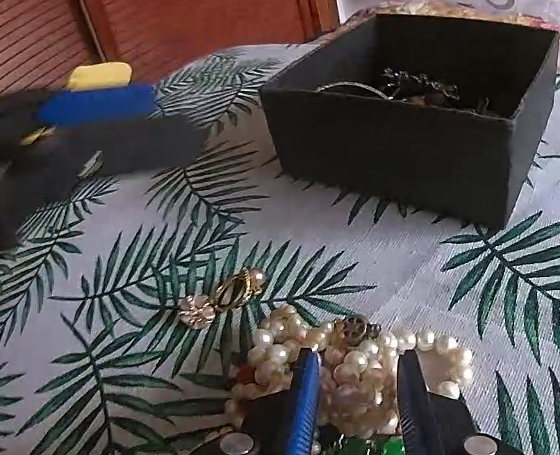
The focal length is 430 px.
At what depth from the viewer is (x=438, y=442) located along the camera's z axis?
7.3 centimetres

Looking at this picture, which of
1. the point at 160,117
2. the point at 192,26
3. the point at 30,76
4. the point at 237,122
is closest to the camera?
the point at 160,117

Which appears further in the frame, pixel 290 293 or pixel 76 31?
pixel 76 31

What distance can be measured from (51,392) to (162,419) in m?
0.071

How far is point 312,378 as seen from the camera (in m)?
0.105

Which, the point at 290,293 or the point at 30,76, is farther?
the point at 30,76

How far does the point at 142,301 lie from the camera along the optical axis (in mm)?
205

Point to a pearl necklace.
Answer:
(360,380)

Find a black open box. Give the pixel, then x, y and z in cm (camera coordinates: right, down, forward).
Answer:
(415, 137), at (5.5, -3.8, 16.7)

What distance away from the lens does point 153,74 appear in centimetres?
97.2

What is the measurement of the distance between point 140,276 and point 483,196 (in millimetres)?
173

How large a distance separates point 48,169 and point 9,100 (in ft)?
0.345

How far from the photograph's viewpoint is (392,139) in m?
0.176

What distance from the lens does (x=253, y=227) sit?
0.221m

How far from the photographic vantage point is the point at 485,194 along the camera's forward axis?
0.162 meters

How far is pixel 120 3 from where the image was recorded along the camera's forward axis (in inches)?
32.75

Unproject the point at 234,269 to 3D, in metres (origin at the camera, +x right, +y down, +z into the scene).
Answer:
(-0.022, 0.020, 0.202)

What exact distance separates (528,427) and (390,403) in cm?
4.8

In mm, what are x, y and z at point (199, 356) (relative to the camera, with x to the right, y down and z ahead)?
(-35, 52, 170)
